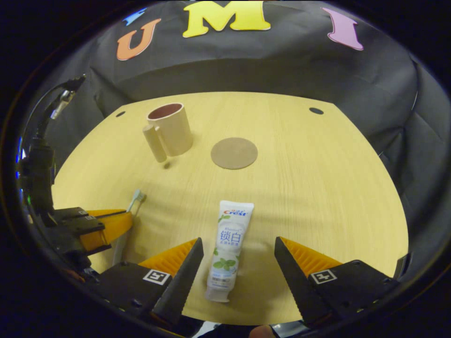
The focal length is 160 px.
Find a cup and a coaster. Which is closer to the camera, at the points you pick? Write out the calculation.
Cup: pixel (167, 134), depth: about 26.4 cm
Coaster: pixel (234, 149), depth: about 31.3 cm
Depths: 26.4 < 31.3
Closer: cup
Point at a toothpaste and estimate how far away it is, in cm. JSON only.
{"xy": [234, 211], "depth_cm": 21.2}
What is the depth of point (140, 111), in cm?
50.6
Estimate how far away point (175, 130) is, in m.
0.265
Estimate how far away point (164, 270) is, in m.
0.083
